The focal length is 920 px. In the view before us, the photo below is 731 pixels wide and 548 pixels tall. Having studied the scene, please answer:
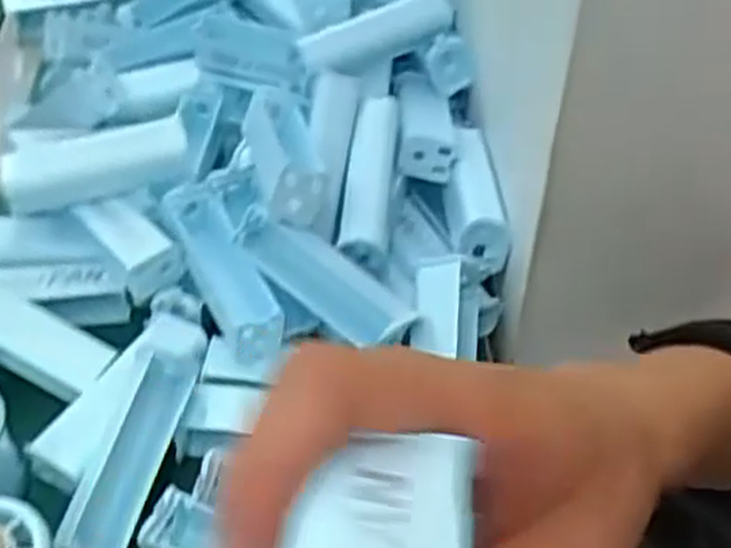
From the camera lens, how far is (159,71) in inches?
24.52

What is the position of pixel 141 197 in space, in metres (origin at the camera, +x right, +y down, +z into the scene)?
(-0.126, -0.043, 0.521)

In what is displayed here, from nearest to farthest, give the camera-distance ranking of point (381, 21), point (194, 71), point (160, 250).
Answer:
point (160, 250), point (381, 21), point (194, 71)

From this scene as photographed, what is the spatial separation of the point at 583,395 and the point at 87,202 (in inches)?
14.46

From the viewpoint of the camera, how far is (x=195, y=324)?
0.492 metres

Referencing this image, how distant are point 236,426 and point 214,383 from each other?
28 millimetres

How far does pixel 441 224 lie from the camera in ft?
1.809

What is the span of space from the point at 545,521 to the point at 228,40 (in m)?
0.477

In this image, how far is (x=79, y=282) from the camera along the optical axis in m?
0.517

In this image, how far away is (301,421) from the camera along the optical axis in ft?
0.525

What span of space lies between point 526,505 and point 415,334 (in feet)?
0.935

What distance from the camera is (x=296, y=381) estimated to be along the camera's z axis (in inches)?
6.43

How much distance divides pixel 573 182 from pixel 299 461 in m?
0.329

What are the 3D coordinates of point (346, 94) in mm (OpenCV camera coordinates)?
(-11, -102, 522)

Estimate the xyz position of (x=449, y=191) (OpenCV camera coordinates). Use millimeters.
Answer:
(51, -49, 550)

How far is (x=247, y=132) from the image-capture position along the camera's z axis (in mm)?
545

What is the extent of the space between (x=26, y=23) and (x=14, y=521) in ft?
1.599

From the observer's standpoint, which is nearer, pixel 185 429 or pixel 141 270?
pixel 185 429

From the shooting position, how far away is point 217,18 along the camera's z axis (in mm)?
612

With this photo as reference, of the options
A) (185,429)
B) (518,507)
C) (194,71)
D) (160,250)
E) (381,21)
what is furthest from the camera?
(194,71)

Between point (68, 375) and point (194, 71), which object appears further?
point (194, 71)

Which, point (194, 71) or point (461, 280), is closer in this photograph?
point (461, 280)

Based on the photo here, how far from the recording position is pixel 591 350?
0.502 m
